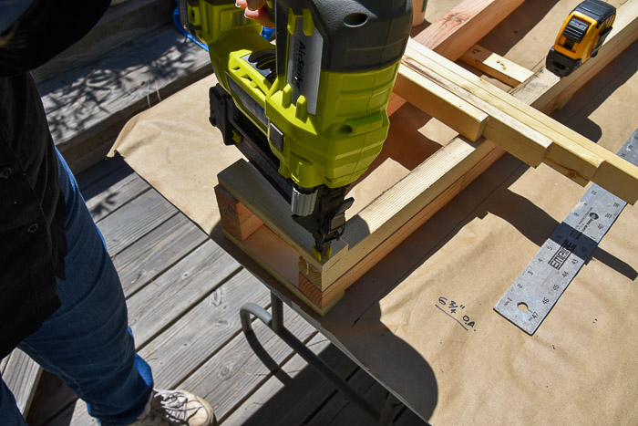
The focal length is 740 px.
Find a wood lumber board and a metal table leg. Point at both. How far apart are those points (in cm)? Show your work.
Wood lumber board: pixel (496, 66), depth ≈ 110.6 cm
Metal table leg: pixel (300, 348), depth ≈ 111.0 cm
Gap in the image plane ≈ 51.7 cm
Depth gap = 111.0 − 110.6 = 0.4 cm
Total distance = √(gap in the image plane² + depth gap²) = √(51.7² + 0.4²) = 51.7 cm
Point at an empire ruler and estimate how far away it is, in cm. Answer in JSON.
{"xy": [563, 254], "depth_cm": 92.5}
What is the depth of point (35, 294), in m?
0.814
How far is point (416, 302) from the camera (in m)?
0.887
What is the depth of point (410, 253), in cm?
93.5
